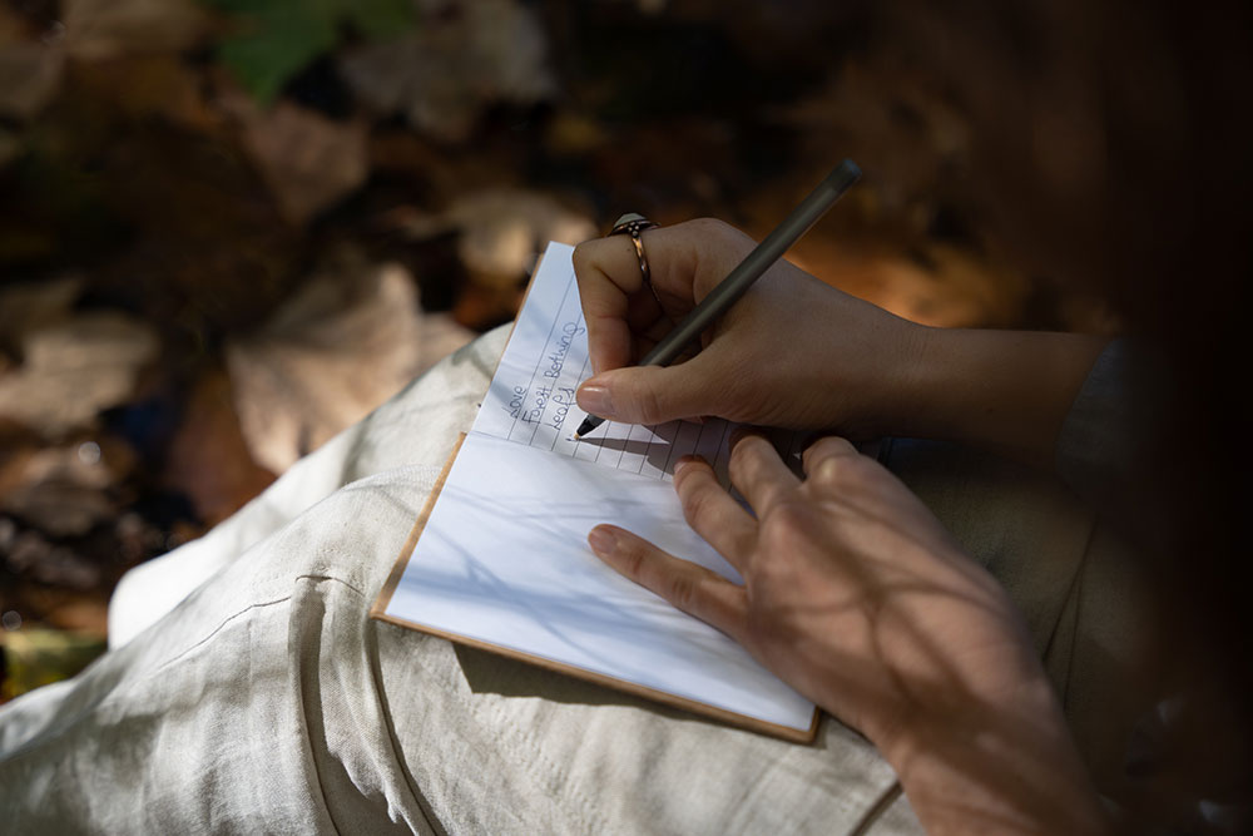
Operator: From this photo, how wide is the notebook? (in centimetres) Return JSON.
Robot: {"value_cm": 14.1}
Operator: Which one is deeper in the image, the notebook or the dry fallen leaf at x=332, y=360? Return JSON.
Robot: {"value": "dry fallen leaf"}
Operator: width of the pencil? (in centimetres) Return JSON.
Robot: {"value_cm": 0.8}
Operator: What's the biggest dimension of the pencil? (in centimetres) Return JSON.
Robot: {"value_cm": 13.3}
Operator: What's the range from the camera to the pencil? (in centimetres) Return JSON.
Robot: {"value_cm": 43.3}
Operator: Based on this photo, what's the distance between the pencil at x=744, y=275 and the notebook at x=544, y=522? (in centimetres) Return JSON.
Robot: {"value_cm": 10.9}
